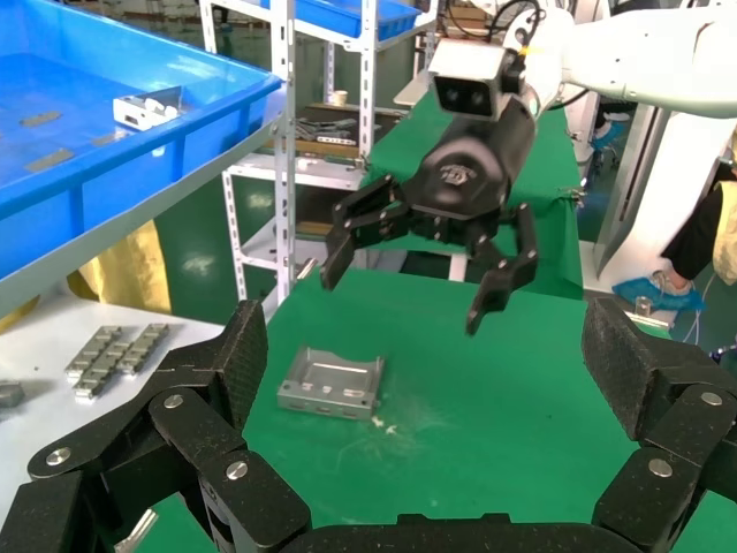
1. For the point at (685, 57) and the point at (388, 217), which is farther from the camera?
the point at (685, 57)
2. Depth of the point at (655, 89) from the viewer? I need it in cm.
approximately 43.8 cm
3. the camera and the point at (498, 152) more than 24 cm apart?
yes
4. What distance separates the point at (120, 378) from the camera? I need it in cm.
approximately 65.2 cm
